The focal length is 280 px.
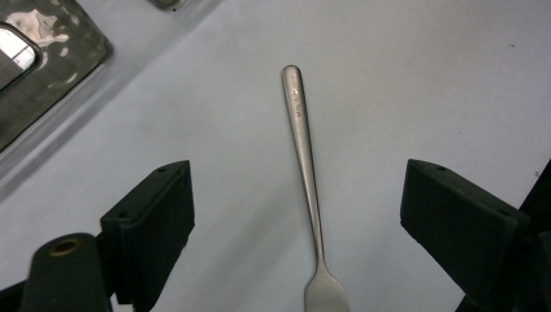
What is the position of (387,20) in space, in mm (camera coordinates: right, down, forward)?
(82, -99, 204)

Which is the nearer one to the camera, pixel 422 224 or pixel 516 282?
pixel 516 282

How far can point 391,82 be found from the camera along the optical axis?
0.628 ft

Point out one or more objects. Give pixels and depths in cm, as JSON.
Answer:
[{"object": "fork", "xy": [304, 156], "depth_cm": 17.6}]

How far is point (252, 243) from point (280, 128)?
0.073 m

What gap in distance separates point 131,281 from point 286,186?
0.115 metres

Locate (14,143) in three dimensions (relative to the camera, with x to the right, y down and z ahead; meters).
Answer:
(-0.162, -0.008, 0.174)

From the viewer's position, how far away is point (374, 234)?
0.167 metres

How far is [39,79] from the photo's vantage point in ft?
0.525

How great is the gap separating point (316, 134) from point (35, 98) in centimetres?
17.0

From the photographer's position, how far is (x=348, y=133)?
7.17 inches

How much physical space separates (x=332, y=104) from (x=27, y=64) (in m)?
0.174

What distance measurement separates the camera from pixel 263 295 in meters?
0.157

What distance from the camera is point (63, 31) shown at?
154 mm

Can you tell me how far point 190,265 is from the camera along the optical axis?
6.31 inches

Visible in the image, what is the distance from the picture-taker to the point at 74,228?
16.4 centimetres

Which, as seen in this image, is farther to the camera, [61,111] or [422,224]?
[61,111]

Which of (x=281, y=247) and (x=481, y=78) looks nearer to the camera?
(x=281, y=247)
